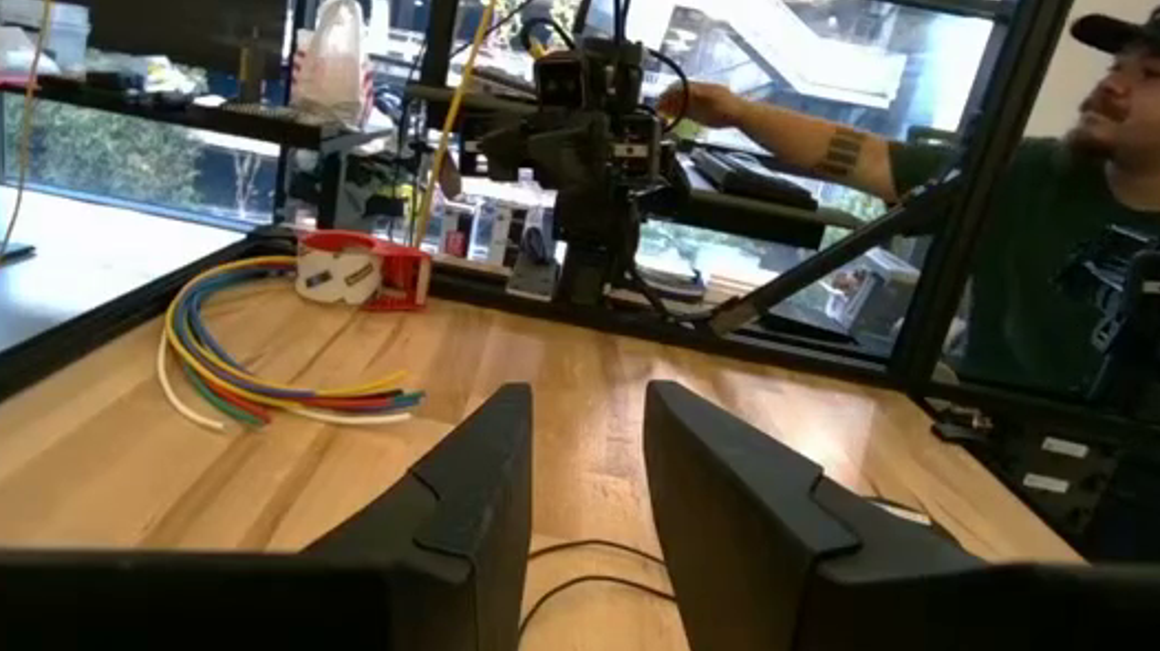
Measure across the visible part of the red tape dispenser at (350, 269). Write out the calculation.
Actual size ≈ 13.0 cm
Endpoints: (298, 260), (429, 283)
Size in pixels = √((429 − 298)² + (283 − 260)²) = 133 px
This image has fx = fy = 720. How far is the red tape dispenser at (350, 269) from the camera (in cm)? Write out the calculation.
Distance from the camera = focal length × actual size / size in pixels = 720 × 13.0 / 133 = 70.4 cm
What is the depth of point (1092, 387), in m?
0.808
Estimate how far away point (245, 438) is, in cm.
45.6
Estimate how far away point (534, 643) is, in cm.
33.2
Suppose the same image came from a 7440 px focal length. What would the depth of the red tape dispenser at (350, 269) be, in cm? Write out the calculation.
Distance from the camera = focal length × actual size / size in pixels = 7440 × 13.0 / 133 = 727.2 cm
